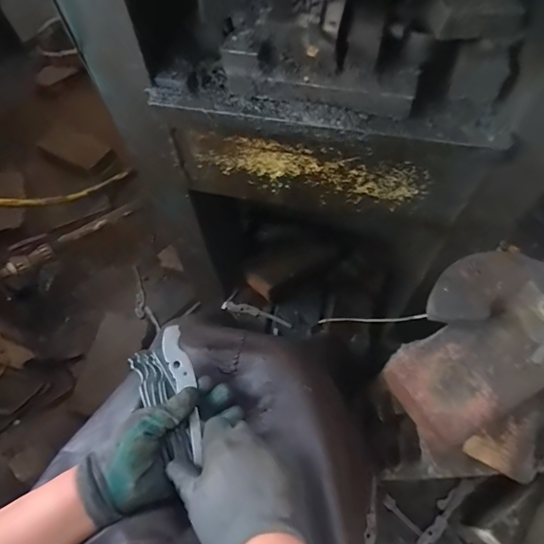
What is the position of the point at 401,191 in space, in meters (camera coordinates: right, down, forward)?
(0.174, -0.108, 0.533)

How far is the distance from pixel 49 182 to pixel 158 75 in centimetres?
114.3

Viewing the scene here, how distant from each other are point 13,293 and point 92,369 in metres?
0.320

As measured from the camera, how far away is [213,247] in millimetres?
1180

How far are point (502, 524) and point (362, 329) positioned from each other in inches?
17.04

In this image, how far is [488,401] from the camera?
1.498 ft

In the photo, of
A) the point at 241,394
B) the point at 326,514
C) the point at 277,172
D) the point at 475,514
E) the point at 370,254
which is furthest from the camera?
the point at 370,254

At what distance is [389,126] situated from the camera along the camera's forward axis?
1.460 ft

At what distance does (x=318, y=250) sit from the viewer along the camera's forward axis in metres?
1.050

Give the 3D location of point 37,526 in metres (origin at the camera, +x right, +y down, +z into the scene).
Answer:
(-0.206, 0.224, 0.348)

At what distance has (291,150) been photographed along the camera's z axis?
20.44 inches

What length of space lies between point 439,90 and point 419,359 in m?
0.318

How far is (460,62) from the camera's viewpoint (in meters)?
0.442

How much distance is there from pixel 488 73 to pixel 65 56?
6.082 ft

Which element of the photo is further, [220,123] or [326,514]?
[220,123]

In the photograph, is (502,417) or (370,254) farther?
(370,254)

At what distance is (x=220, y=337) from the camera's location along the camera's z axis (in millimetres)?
499

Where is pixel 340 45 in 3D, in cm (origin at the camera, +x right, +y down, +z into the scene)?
(7.3, -23.9, 42.0)

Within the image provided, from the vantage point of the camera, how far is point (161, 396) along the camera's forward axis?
0.425 meters

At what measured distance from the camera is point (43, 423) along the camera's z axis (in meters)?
0.958

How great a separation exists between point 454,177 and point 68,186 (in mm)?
1372

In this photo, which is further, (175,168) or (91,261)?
(91,261)

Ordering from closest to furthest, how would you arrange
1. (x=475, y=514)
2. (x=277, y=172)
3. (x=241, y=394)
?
(x=241, y=394), (x=277, y=172), (x=475, y=514)
